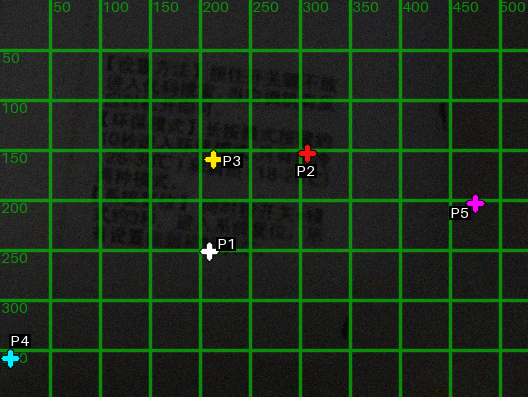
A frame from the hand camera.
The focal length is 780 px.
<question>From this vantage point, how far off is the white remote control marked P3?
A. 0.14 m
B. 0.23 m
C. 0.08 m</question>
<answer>C. 0.08 m</answer>
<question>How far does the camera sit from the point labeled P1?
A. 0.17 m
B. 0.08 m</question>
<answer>B. 0.08 m</answer>
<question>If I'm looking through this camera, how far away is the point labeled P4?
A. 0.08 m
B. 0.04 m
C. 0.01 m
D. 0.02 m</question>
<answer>A. 0.08 m</answer>
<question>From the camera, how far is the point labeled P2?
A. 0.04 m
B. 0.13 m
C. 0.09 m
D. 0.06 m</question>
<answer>C. 0.09 m</answer>
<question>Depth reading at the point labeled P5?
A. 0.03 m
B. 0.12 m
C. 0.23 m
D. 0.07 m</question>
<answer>C. 0.23 m</answer>
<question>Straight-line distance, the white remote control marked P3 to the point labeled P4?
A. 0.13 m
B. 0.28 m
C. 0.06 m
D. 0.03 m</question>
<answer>D. 0.03 m</answer>
